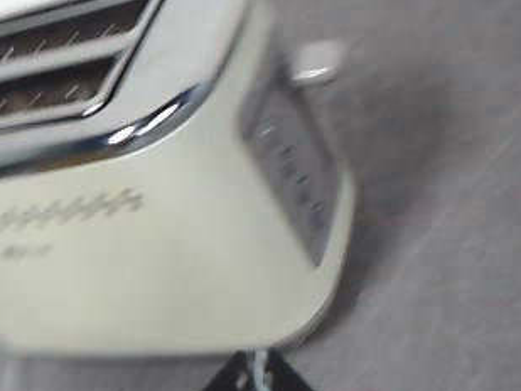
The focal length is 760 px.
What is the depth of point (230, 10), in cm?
35.3
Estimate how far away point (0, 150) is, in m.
0.342
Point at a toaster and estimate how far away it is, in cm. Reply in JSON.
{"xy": [105, 166], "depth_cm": 32.3}
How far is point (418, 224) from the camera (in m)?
0.459
